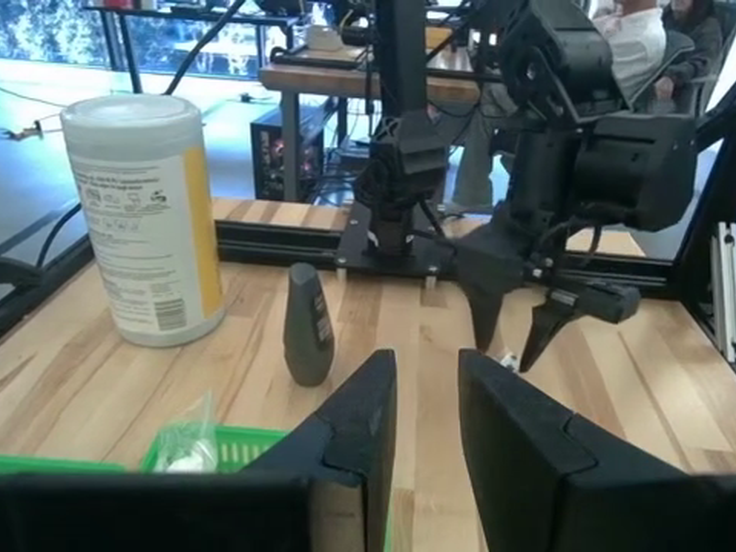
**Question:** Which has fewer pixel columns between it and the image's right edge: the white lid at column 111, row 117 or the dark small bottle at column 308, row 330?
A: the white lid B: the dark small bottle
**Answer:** B

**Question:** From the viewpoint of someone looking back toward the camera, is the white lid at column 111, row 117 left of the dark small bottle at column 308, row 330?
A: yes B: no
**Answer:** B

